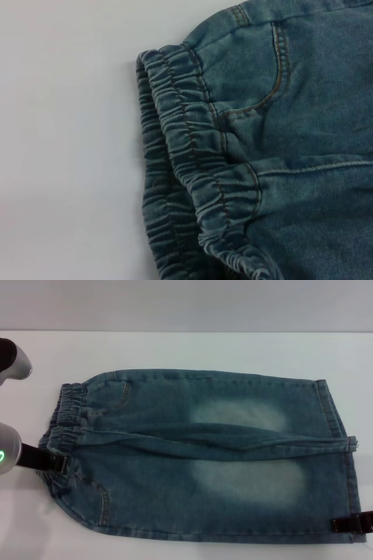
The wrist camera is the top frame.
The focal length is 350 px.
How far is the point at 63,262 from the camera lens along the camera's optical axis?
0.294 metres

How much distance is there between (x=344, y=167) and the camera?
0.329 metres

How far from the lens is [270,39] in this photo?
1.256 feet

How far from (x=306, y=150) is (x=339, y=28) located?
161mm

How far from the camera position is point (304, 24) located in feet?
1.300

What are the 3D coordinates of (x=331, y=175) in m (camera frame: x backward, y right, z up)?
(-0.324, 0.135, -0.031)

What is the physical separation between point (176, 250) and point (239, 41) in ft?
0.718

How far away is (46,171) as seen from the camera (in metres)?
0.324

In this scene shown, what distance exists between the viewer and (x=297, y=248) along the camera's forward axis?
302 mm

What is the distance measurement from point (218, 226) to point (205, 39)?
18.9 cm

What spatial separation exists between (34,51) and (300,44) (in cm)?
28.5

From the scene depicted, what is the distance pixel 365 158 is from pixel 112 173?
0.772 ft

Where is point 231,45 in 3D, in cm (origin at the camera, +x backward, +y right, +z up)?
(-36.8, 5.1, 10.0)

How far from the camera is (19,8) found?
40.0 centimetres

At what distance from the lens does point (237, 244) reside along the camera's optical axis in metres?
0.293

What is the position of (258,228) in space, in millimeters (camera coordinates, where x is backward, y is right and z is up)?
(-304, 65, -75)

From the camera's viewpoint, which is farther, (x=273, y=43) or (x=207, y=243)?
(x=273, y=43)

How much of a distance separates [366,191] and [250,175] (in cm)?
11.0

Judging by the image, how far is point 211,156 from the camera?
1.022ft
